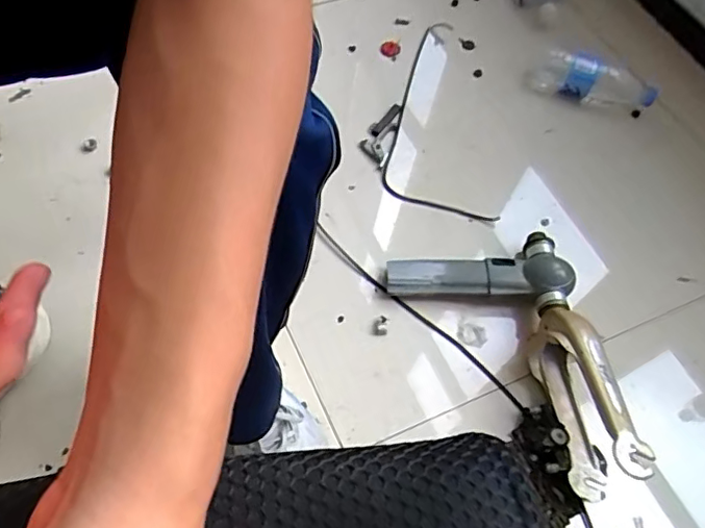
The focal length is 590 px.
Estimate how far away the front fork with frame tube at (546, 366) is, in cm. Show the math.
Endpoints: (435, 259), (645, 480)
True size ~ 40.5 cm
Size in pixels = sqrt((645 - 435)**2 + (480 - 259)**2) = 305 px
Distance = focal length * true size / size in pixels = 590 * 40.5 / 305 = 78.3 cm
